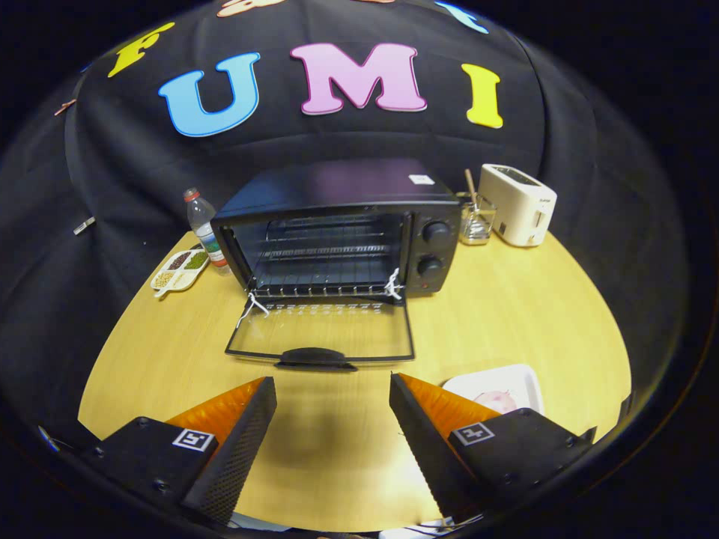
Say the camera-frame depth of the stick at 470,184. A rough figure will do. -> roughly 539 mm
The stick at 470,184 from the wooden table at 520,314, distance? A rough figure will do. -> roughly 373 mm
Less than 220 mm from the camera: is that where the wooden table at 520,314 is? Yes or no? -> no
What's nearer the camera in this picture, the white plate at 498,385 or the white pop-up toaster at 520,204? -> the white plate
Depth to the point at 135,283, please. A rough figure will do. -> roughly 684 mm
